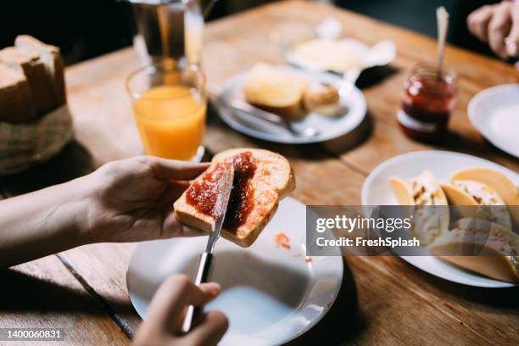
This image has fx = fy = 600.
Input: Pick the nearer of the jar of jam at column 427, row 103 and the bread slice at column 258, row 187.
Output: The bread slice
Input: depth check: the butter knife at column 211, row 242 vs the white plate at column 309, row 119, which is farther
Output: The white plate
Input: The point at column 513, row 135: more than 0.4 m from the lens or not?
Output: Yes
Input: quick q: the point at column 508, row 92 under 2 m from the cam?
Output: Yes
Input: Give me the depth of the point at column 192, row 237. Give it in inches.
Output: 24.5 in
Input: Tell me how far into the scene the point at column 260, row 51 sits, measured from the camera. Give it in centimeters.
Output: 99.2 cm
